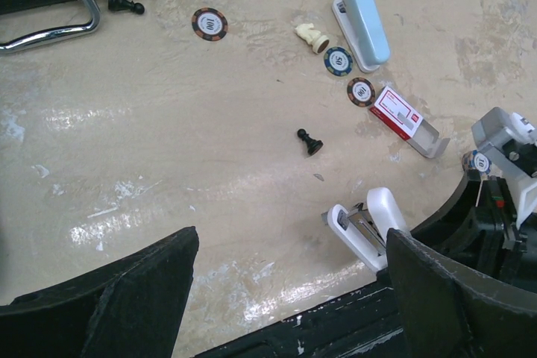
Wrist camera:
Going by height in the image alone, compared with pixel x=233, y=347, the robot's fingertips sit higher.
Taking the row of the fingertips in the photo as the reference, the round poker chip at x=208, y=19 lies above it.
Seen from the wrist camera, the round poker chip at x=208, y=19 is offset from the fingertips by 0.107 m to the left.
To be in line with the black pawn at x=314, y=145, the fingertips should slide 0.014 m to the right.
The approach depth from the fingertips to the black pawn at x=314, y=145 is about 0.197 m.
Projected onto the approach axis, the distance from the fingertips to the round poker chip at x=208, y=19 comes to 0.302 m.
